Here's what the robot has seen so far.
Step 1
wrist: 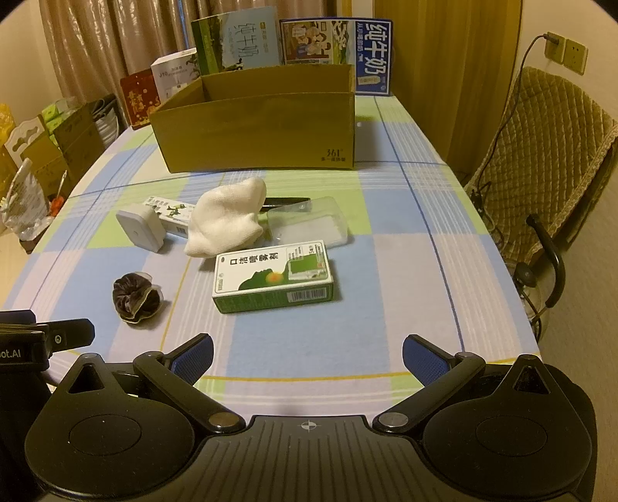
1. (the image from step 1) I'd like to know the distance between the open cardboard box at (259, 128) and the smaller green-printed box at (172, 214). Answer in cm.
around 18.0 centimeters
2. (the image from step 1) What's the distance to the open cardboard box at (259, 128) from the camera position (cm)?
around 39.4 centimeters
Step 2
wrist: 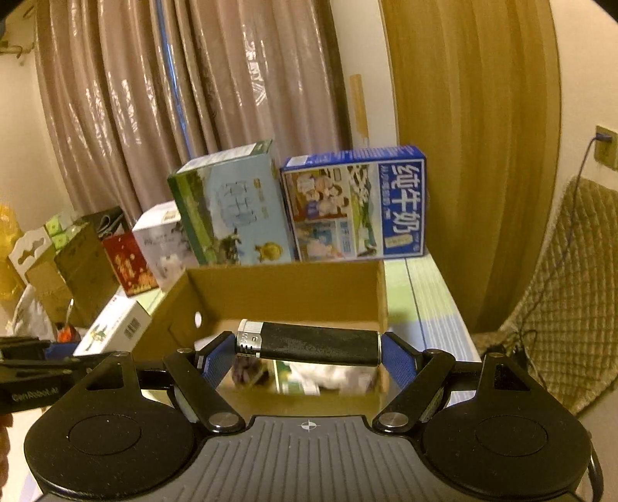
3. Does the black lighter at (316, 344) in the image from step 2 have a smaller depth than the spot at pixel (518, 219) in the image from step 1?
yep
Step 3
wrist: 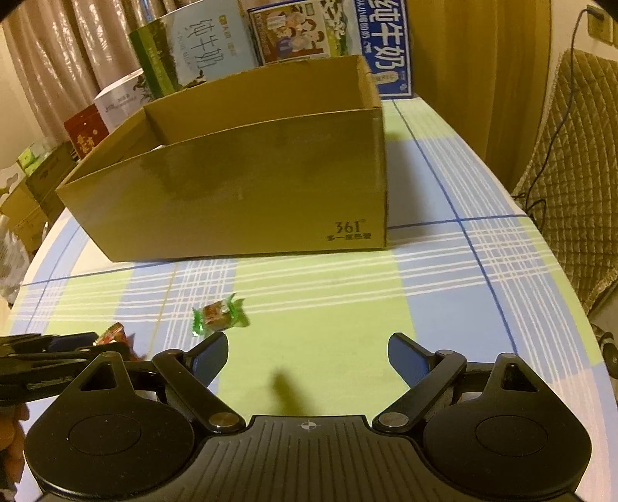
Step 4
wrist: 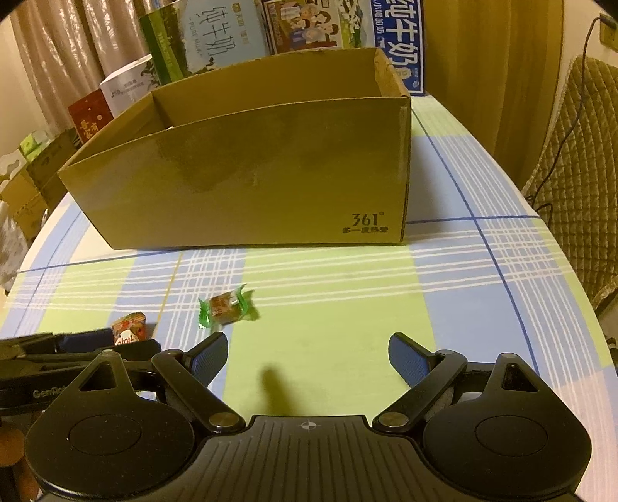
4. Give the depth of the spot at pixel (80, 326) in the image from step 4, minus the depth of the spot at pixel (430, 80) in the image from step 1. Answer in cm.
-45.8 centimeters
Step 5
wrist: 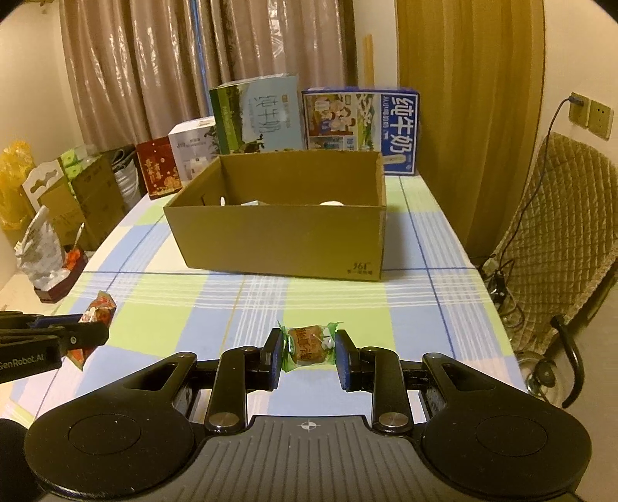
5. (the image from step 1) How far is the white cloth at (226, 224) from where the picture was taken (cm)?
around 30.3 centimeters
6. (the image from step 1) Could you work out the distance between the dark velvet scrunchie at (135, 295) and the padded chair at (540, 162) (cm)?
around 92.7 centimeters
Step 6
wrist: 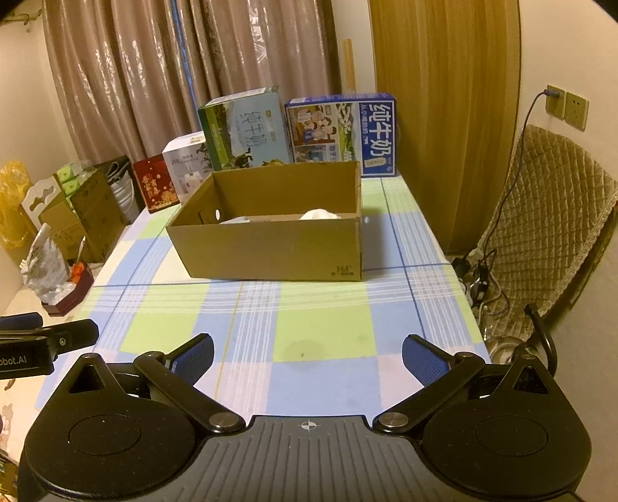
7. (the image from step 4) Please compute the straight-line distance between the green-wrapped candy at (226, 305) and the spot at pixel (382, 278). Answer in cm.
around 12.4 centimeters
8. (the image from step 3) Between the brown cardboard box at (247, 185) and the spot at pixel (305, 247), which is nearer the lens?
the brown cardboard box at (247, 185)
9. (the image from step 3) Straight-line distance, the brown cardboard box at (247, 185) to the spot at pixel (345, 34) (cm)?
around 41.1 centimeters
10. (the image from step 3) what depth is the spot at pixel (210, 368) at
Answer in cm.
around 10.9 centimeters
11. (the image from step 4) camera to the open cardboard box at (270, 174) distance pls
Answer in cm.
around 19.7 centimeters
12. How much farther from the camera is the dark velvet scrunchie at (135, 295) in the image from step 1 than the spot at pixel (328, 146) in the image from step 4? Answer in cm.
9.4 centimeters
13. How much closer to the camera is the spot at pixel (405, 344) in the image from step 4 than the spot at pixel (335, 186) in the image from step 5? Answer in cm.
44.6 centimeters
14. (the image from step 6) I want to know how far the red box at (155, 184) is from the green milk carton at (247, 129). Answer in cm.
around 32.5 centimeters
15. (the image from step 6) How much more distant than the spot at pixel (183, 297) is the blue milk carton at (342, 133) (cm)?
around 16.9 centimeters
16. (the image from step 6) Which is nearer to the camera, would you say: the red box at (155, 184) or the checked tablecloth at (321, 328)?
the checked tablecloth
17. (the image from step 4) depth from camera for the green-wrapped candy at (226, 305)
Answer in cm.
around 21.5 centimeters
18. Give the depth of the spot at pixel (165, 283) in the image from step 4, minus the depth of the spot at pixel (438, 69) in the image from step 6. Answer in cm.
-36.0 centimeters
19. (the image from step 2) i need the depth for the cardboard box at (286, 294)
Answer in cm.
around 46.7 centimeters
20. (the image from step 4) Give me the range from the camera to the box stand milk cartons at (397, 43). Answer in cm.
around 38.4 centimeters
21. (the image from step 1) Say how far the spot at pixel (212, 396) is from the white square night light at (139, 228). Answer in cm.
around 22.5 centimeters
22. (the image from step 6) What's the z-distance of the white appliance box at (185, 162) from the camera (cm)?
around 69.4 centimeters
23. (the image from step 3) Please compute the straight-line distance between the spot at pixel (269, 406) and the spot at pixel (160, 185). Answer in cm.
around 19.1 centimeters
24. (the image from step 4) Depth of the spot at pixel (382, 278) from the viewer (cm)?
around 22.5 centimeters
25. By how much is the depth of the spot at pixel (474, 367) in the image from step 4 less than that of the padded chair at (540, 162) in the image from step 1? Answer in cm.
48.0 centimeters
